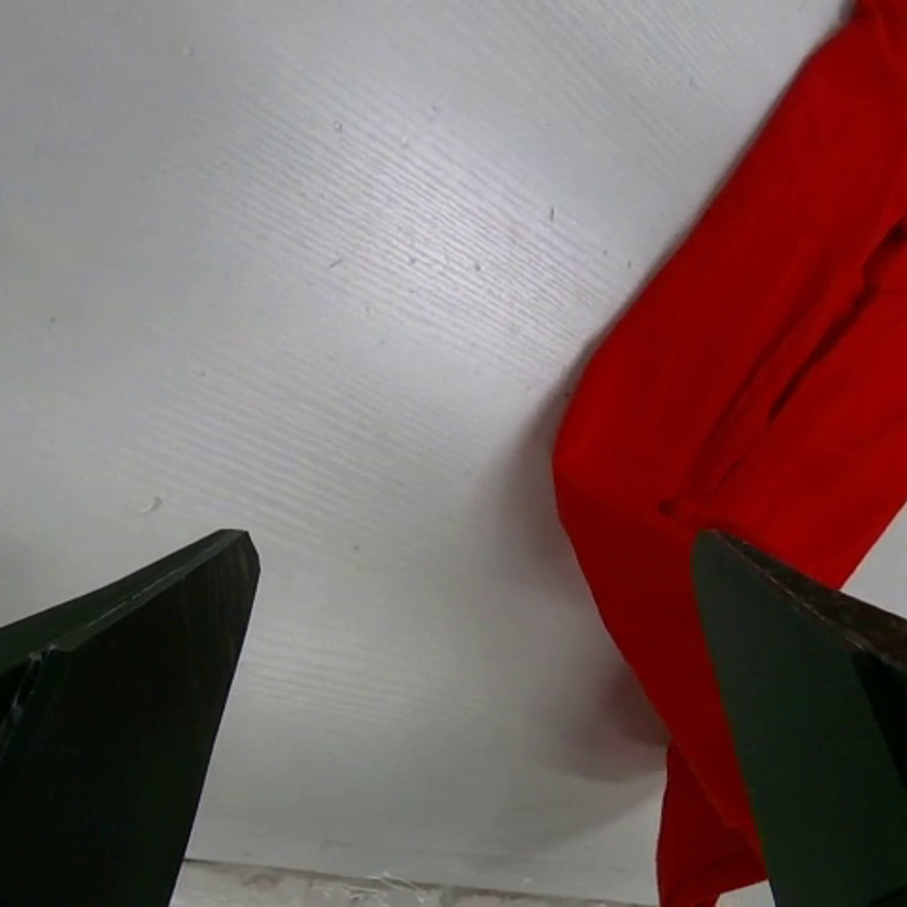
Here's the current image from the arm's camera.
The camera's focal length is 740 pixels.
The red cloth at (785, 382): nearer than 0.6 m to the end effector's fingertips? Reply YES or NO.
YES
